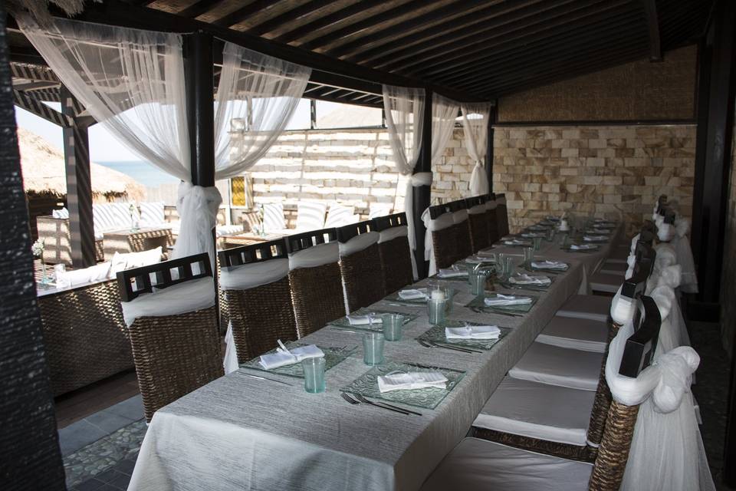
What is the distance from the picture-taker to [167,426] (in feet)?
5.50

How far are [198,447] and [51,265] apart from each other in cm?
818

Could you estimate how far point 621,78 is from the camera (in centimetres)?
795

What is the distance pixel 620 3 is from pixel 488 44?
1.19 m

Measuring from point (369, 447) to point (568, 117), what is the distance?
7733mm

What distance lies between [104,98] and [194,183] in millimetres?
734

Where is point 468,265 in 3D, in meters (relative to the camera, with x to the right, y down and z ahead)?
(0.65, 0.13, 3.86)

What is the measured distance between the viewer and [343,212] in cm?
951

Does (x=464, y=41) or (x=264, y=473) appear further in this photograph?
(x=464, y=41)

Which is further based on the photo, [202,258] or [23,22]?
[23,22]

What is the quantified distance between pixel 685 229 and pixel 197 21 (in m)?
3.69

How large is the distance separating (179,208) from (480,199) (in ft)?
11.2

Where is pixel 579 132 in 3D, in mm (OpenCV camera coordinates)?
(2923, -1565, 8203)

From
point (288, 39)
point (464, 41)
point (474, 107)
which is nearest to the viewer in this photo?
point (288, 39)

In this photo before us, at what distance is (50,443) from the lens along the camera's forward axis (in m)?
0.60

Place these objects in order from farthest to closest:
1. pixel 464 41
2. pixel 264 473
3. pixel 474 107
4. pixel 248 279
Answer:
pixel 474 107, pixel 464 41, pixel 248 279, pixel 264 473

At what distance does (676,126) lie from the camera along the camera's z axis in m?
7.66

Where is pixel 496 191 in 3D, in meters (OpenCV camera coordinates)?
(1.93, -0.81, 8.91)

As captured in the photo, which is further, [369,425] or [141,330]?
[141,330]

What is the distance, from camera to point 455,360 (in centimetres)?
209

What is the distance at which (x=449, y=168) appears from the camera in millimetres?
9336

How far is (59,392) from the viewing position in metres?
3.54

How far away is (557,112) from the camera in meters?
8.38
